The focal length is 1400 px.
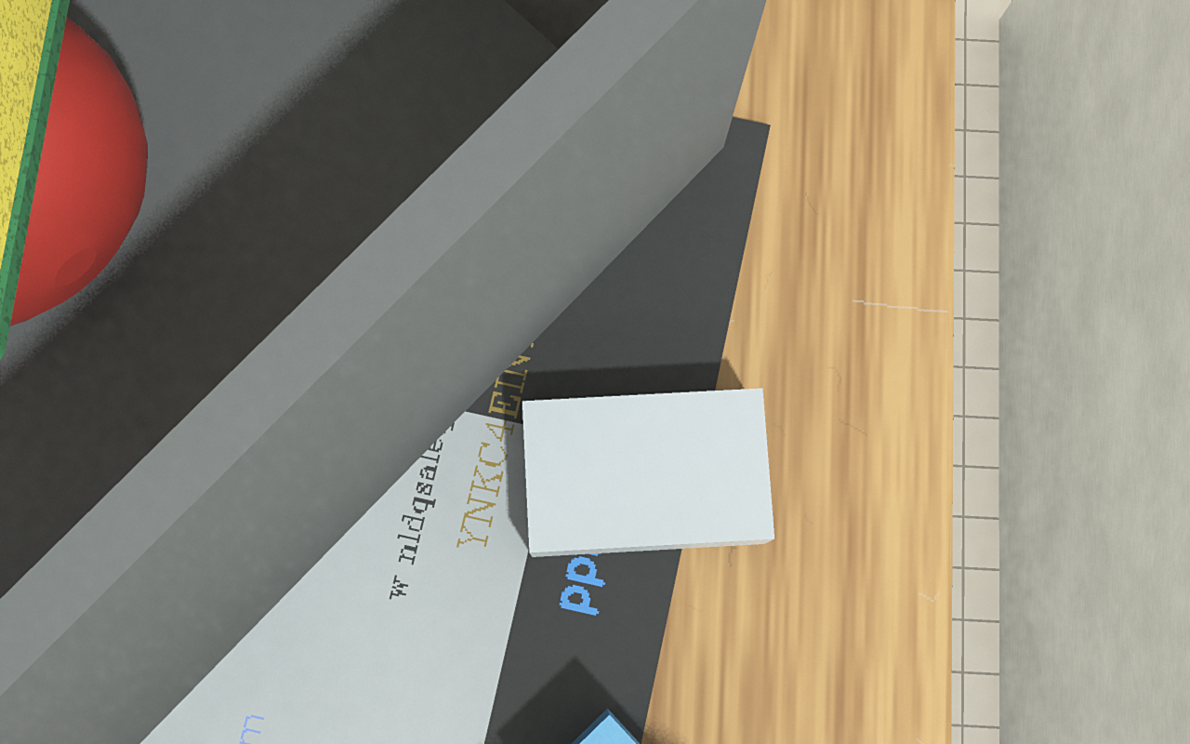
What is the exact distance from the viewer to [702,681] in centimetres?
33.1

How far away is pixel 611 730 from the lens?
0.302 meters

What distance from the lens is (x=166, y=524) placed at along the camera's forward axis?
21.5cm

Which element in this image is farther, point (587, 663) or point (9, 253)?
point (587, 663)

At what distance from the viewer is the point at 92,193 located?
0.961 feet

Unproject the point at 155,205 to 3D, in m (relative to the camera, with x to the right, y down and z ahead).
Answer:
(-0.108, -0.041, 0.345)

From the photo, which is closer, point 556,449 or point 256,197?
point 556,449

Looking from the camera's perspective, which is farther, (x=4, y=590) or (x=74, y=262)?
(x=4, y=590)

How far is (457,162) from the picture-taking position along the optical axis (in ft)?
0.740

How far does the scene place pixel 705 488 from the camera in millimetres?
318

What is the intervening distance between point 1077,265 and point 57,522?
79.4cm

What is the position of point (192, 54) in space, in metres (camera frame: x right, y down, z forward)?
(-0.101, -0.080, 0.352)

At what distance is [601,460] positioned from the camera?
31.9 centimetres

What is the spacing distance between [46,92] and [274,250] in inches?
3.45

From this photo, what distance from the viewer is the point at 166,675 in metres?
0.293

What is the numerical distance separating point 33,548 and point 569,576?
0.127 metres

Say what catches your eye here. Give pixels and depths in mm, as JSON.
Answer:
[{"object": "block", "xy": [647, 472], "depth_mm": 318}]

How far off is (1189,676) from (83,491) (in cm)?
62.7
